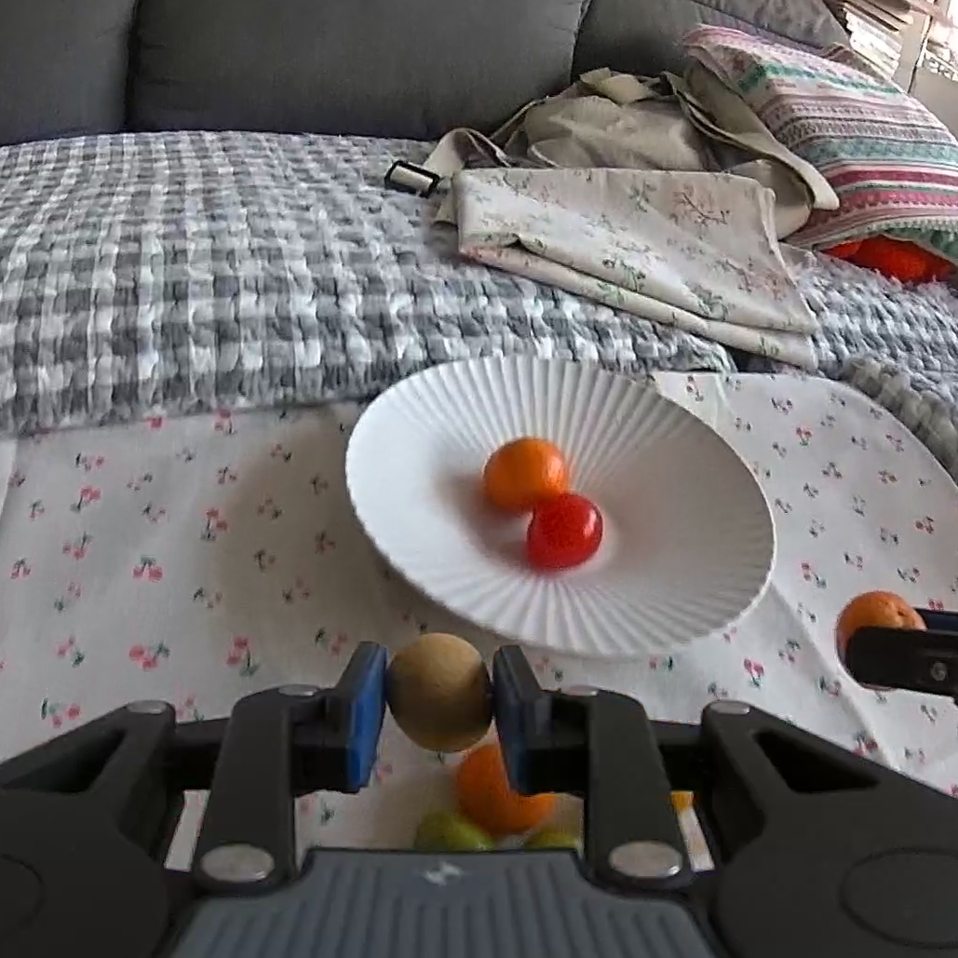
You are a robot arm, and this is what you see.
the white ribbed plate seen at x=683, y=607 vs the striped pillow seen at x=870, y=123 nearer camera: white ribbed plate
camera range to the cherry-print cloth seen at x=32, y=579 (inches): 11.4
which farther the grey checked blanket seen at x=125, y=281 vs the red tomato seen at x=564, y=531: grey checked blanket
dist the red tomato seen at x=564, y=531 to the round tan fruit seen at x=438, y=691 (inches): 7.7
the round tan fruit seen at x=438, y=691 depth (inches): 5.2
